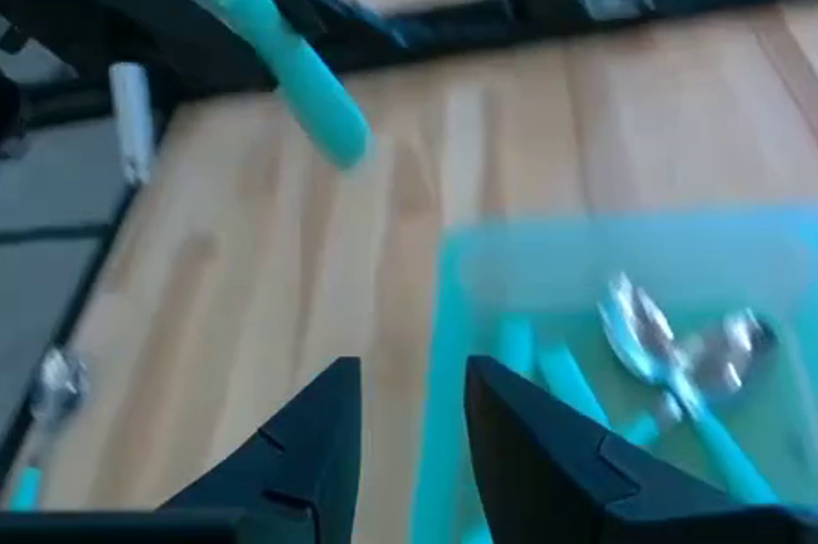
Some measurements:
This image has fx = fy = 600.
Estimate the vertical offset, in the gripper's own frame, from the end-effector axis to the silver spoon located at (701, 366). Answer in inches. down 3.4 inches
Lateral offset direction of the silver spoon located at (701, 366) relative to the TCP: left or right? right
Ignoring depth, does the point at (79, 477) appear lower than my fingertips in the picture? yes
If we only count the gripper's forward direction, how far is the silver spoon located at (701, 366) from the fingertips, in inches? 6.7 inches
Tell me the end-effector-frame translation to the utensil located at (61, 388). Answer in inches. left 8.6 inches, then down 5.8 inches, then forward 10.1 inches
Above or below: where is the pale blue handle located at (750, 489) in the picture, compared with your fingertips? below
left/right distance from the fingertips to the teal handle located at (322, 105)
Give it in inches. left 1.0 inches
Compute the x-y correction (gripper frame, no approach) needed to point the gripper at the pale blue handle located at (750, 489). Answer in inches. right 6.2 inches, then down 4.7 inches
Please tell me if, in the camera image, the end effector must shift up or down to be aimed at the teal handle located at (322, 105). up
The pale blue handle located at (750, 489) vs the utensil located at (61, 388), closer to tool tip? the pale blue handle
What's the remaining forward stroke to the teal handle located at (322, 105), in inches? 3.7 inches
